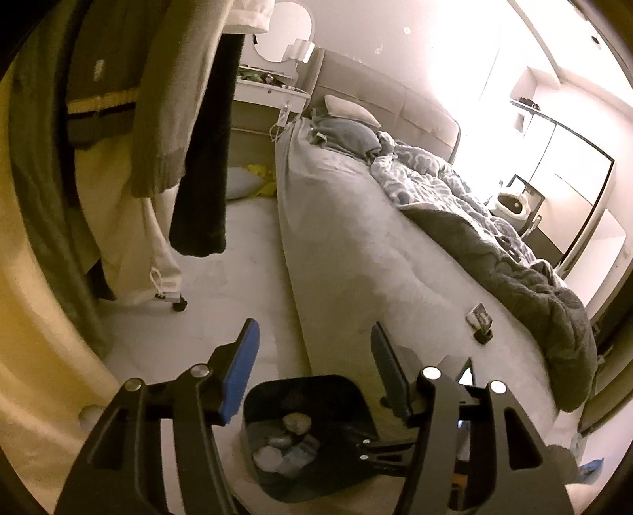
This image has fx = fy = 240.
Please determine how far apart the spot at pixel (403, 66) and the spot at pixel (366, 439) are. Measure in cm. 226.4
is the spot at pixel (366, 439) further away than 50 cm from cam No
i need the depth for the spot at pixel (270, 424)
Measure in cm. 50.9
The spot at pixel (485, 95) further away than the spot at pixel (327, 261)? Yes
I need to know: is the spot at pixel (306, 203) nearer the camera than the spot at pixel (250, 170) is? Yes
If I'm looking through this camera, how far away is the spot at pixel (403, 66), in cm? 141.0
